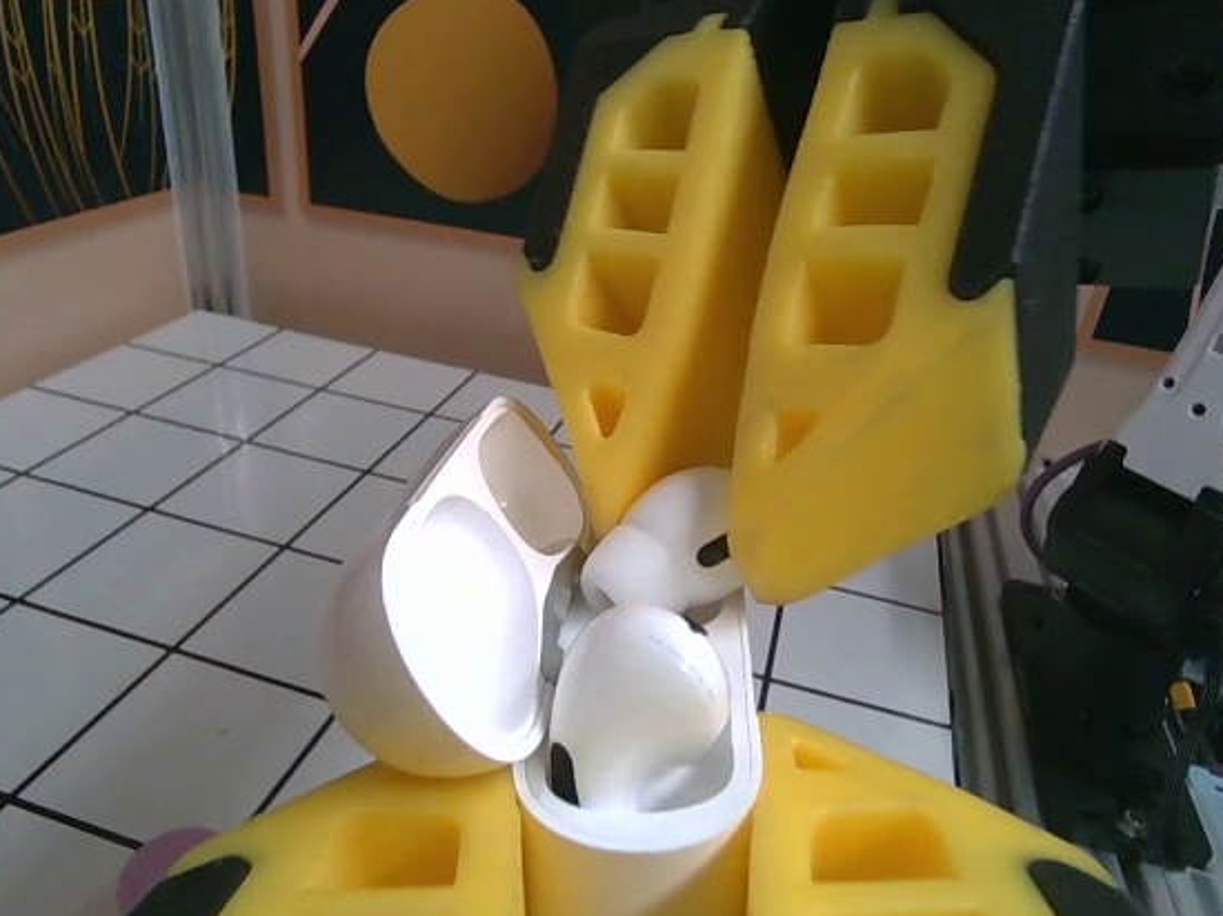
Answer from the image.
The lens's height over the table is 33.4 cm.
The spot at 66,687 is 0.0 cm above the table.
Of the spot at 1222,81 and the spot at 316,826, the spot at 316,826 is lower.
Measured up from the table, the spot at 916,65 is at 32.8 cm.
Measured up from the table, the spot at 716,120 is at 31.9 cm.
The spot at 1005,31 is 33.2 cm above the table.
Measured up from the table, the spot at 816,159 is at 31.8 cm.
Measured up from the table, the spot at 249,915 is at 27.7 cm.
